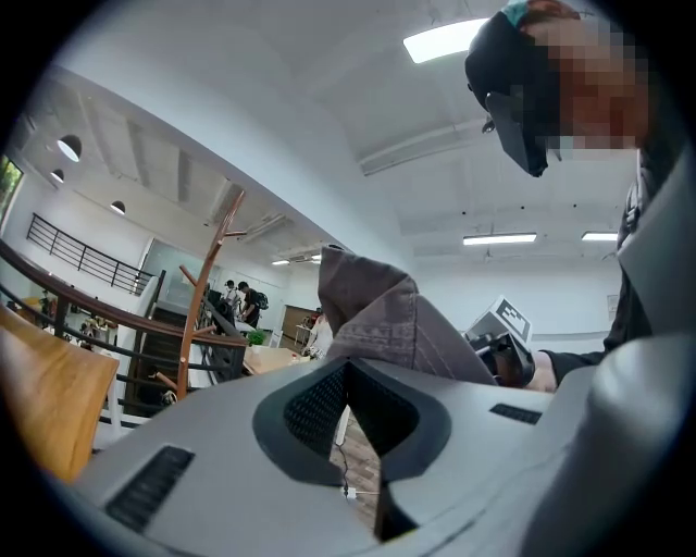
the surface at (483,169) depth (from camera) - 167cm.
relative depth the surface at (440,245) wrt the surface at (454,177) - 157cm.
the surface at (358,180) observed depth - 191cm.
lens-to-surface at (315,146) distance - 138cm.
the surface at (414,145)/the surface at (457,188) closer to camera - The surface at (414,145).
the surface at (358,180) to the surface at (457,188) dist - 161cm.
